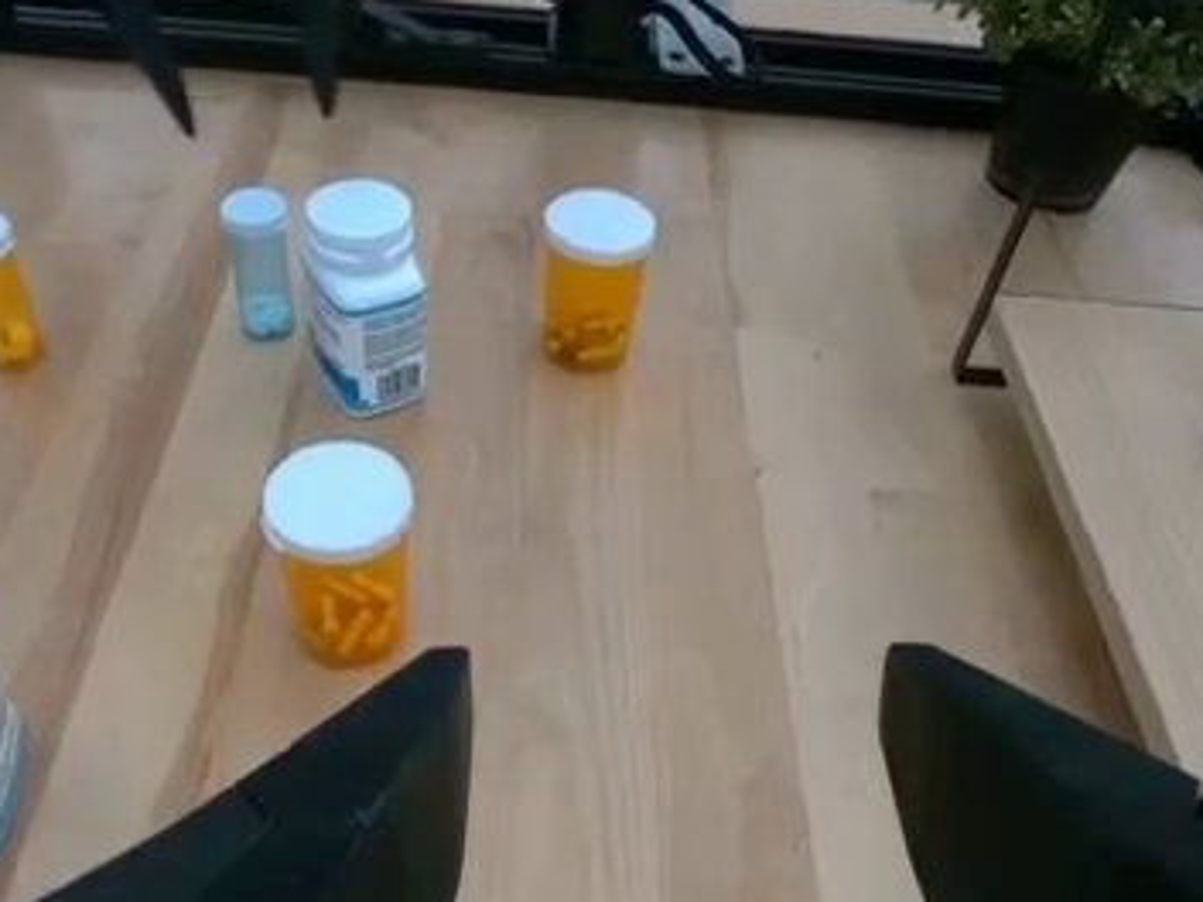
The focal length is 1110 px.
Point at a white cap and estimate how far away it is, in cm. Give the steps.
Position in the image: (340, 486)
Endpoints: (264, 502), (411, 502)
Size in pixels = 411 - 264 = 147 px
True size ≈ 4.4 cm
Distance from the camera = focal length × true size / size in pixels = 1110 × 4.4 / 147 = 33.2 cm
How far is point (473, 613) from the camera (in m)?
0.390
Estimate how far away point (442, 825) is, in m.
0.090
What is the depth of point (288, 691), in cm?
36.1
